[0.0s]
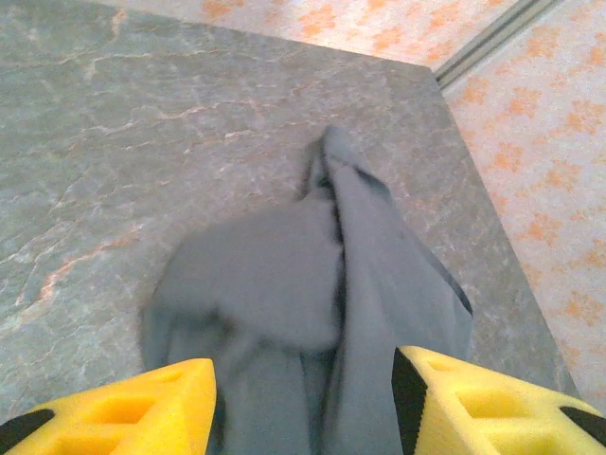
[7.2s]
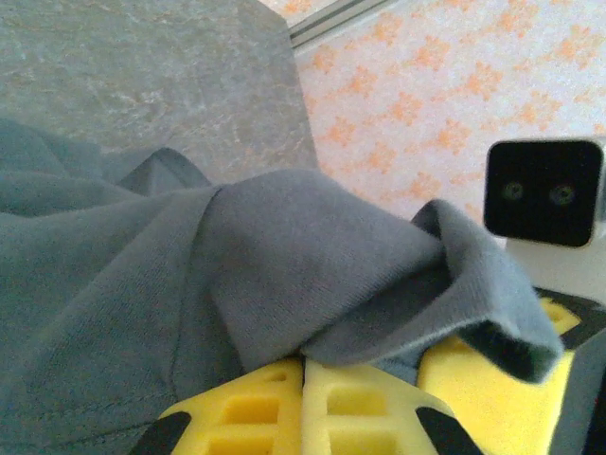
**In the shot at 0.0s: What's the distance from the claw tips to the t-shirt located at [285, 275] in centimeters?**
Something like 26 cm.

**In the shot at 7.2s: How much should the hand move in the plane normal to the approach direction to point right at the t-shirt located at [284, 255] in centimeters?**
0 cm to the left and 3 cm up to line up with the t-shirt located at [284, 255].

